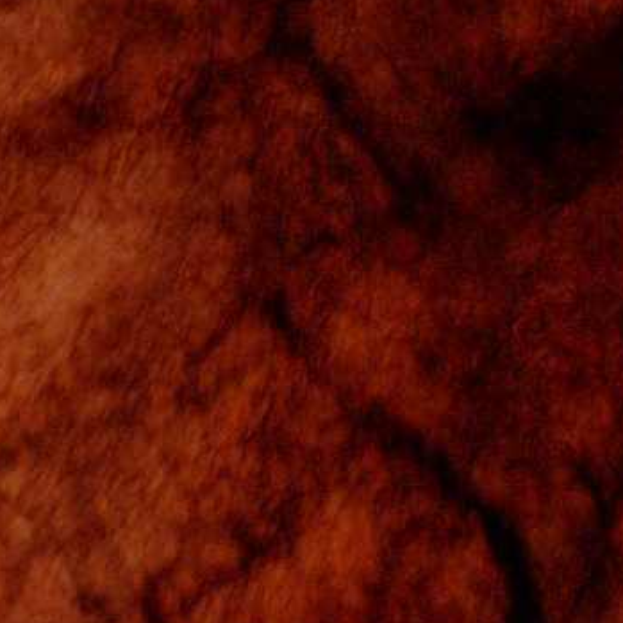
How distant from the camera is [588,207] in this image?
1.78 metres

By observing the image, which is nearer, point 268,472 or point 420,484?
point 420,484

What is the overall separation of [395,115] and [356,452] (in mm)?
1270

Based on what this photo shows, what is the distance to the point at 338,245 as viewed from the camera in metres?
2.29

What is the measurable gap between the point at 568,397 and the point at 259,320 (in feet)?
4.20

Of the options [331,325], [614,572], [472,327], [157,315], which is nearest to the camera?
[614,572]

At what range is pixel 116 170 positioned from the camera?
2.94 metres

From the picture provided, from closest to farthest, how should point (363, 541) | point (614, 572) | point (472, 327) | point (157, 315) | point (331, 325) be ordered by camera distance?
point (614, 572) < point (472, 327) < point (363, 541) < point (331, 325) < point (157, 315)

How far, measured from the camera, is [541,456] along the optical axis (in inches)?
72.9

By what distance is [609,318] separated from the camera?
175 cm

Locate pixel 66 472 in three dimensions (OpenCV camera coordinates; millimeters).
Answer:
(-1127, 728, 2906)

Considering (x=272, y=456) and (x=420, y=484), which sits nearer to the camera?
(x=420, y=484)

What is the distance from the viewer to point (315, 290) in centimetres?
238

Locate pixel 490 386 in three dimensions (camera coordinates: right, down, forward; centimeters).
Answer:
(62, 25, 195)

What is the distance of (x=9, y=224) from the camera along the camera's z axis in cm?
303

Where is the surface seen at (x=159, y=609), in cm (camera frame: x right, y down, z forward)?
(-61, 120, 259)

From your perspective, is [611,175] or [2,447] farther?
[2,447]

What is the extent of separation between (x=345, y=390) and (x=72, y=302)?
1.54 metres

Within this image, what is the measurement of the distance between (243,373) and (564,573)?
1383mm

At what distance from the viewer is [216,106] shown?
9.04 ft

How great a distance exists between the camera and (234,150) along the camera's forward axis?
2678mm

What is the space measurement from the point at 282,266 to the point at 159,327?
77 centimetres

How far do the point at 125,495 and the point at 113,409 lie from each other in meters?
0.40
